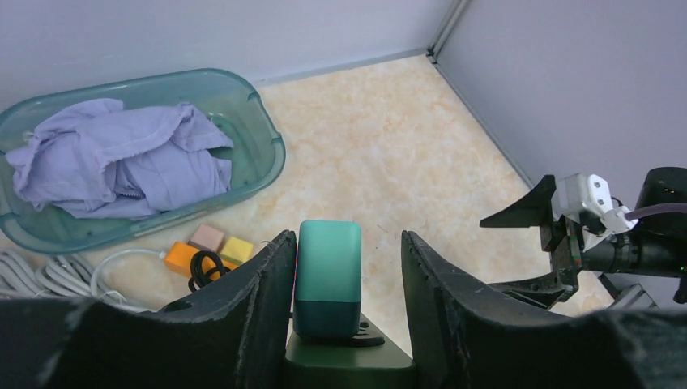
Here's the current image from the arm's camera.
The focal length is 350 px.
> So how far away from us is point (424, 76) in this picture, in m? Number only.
0.864
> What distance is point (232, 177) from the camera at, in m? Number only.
0.596
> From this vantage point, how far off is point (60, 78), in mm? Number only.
506
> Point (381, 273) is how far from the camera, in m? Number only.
0.591
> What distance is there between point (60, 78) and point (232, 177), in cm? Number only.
27.9
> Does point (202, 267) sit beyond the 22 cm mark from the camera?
Yes
